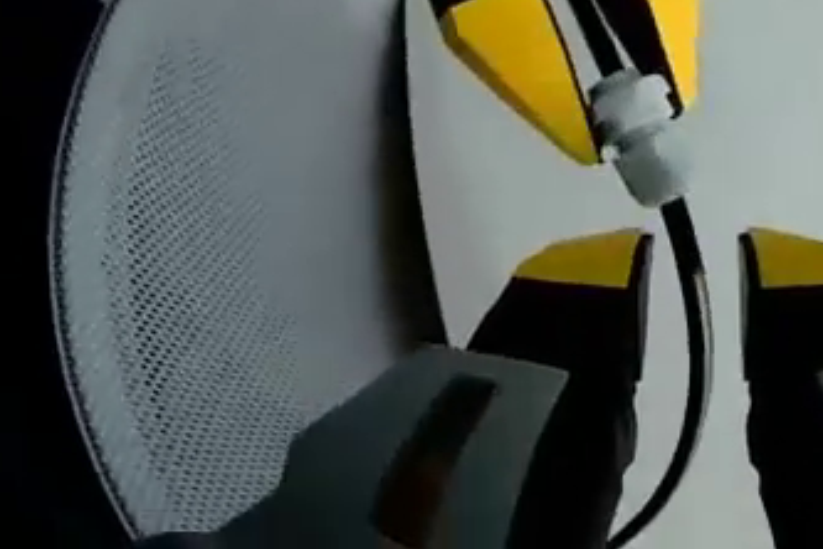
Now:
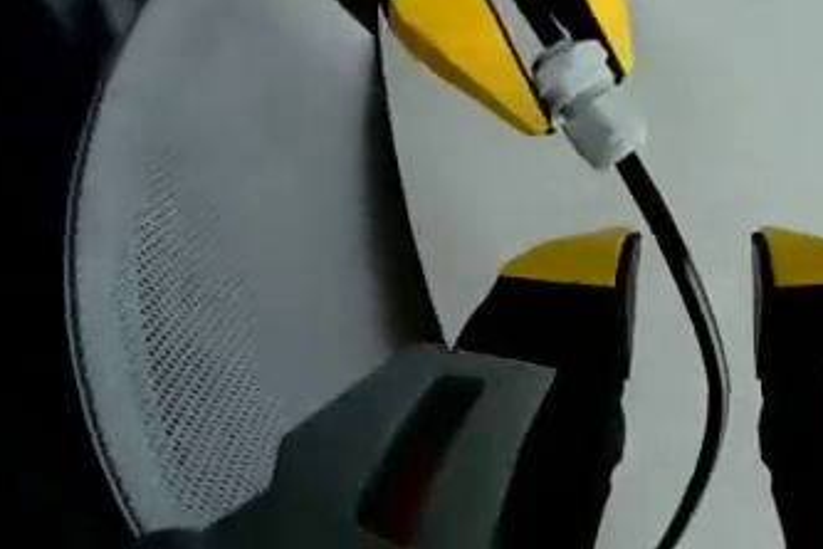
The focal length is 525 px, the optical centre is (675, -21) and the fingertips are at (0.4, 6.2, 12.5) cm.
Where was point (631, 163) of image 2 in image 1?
[676, 204]
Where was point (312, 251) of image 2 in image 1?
[314, 220]
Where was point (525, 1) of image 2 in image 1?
[589, 23]
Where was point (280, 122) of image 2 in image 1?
[292, 72]
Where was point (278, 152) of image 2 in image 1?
[287, 106]
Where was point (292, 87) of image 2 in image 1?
[309, 33]
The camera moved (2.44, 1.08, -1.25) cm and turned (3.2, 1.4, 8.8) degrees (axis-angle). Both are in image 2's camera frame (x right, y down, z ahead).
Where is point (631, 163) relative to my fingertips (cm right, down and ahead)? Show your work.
Match in image 1: (676, 204)
Lens distortion: small
Without the rotation = (676, 204) rotated by (-3.2, -1.4, -8.8) degrees = (701, 237)
Shift in y = 237 − 163 = 74 px
Pixels from centre = 237 − (-21) = 258 px
Depth = (focal length × move down − pixels from centre × move ahead) / shift = (525 × 1.08 − 258 × (-1.25)) / 74 = (567 − (-322.5)) / 74 = 889.5 / 74 = 12.0 cm
Right of the camera ≈ -1.1 cm
Down from the camera ≈ 4.4 cm
Offset = (right, down, depth) − fingertips = (-1.1, 4.4, 12.0) − (0.4, 6.2, 12.5) = (-1.5, -1.8, -0.5) cm
Would the fingertips close on that exact spot? maybe
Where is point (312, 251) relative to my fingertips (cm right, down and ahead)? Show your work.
Match in image 1: (314, 220)
Lens distortion: too large to triangulate
Estimated depth ≈ 20.2 cm
Right of the camera ≈ -19.4 cm
Down from the camera ≈ 14.5 cm
Offset = (right, down, depth) − fingertips = (-19.4, 14.5, 20.2) − (0.4, 6.2, 12.5) = (-19.8, 8.3, 7.7) cm
Would the fingertips close on that exact spot? no
